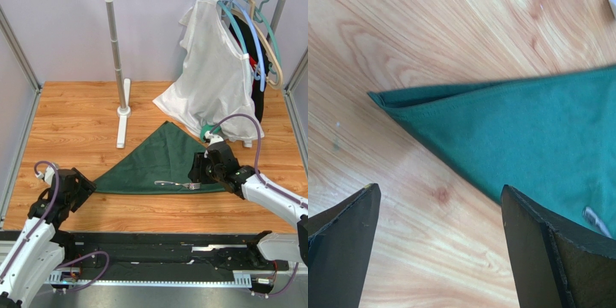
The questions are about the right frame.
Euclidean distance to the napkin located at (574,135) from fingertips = 18.7 centimetres.
